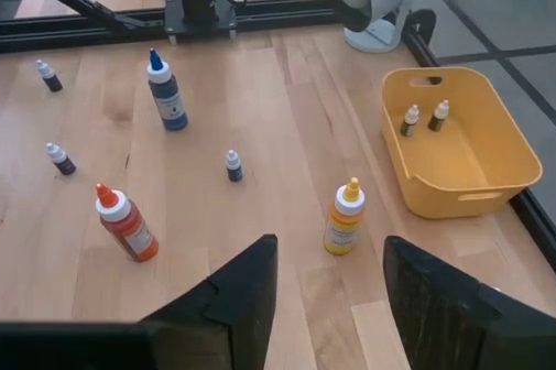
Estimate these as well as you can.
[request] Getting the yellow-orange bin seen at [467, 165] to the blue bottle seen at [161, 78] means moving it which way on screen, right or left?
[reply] left
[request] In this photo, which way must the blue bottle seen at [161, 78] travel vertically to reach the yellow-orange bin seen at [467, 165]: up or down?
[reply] down
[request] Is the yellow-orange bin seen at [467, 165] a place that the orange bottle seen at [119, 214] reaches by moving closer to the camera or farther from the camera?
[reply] farther
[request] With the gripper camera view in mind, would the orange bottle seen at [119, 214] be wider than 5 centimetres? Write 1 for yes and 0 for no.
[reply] 0
